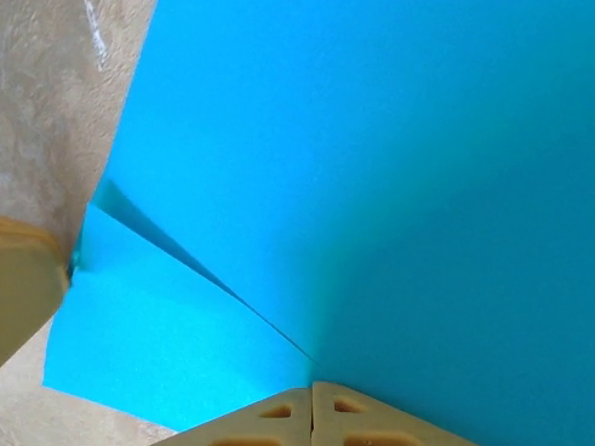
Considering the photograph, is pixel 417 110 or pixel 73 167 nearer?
pixel 417 110

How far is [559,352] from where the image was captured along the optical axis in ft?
0.211

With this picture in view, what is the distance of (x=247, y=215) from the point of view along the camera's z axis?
84 millimetres

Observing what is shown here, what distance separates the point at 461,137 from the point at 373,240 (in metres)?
0.020

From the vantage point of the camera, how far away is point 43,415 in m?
0.168

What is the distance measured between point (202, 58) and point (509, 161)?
0.162ft

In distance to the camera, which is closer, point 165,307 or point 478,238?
point 478,238

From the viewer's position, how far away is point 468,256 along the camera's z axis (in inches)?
2.61

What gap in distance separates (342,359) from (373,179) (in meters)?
0.034

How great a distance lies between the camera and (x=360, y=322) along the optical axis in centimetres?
8.0

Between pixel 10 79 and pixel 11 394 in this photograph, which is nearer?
pixel 10 79

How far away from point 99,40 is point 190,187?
3.4 cm

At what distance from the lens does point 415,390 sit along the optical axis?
0.258ft

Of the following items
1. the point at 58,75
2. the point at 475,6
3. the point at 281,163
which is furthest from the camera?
the point at 58,75

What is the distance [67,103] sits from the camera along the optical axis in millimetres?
104

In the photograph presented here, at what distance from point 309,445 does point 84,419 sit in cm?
11.4

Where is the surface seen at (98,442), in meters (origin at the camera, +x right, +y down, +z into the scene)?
(-0.064, 0.070, 0.152)

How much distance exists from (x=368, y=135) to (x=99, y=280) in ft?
0.258

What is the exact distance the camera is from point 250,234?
8.5 cm

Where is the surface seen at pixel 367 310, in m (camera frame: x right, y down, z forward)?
(0.012, 0.014, 0.078)

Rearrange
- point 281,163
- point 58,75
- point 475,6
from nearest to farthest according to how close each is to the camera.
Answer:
1. point 475,6
2. point 281,163
3. point 58,75

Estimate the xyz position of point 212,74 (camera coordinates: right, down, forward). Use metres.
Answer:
(-0.014, -0.024, 0.078)

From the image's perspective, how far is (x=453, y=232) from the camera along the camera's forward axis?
2.61 inches
